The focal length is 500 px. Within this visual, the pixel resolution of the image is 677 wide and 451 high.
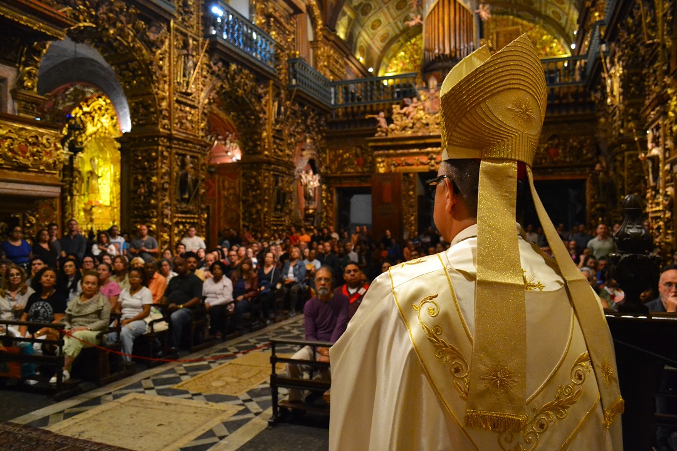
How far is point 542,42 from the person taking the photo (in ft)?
76.7

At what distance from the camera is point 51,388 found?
16.3ft

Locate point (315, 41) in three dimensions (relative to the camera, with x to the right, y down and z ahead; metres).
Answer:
(-0.87, -6.97, 18.78)

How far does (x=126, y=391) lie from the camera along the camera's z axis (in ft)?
16.7

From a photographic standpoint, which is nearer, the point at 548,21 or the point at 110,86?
the point at 110,86

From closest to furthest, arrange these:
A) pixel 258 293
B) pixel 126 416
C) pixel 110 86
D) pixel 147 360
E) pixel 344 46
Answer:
1. pixel 126 416
2. pixel 147 360
3. pixel 258 293
4. pixel 110 86
5. pixel 344 46

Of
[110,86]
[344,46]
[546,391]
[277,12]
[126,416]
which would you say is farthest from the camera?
[344,46]

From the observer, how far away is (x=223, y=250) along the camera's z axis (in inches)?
428

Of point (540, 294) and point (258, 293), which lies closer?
point (540, 294)

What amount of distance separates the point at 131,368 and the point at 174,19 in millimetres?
7817

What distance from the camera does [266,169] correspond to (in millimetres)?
14562

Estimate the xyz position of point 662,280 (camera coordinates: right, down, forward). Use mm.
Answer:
(2501, 428, 3824)

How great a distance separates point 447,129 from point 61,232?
1502cm

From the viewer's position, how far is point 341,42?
2047 cm

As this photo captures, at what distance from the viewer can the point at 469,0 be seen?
18141 millimetres

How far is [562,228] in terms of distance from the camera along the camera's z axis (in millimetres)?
12609

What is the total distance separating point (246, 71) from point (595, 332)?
1302cm

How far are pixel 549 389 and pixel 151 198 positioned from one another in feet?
33.0

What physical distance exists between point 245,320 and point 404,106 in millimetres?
11828

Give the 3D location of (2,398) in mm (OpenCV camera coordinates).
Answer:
(-3301, 1705, 4879)

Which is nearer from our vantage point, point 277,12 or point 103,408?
point 103,408

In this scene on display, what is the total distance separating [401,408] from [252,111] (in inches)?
533

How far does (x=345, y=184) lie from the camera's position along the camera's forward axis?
61.7 ft
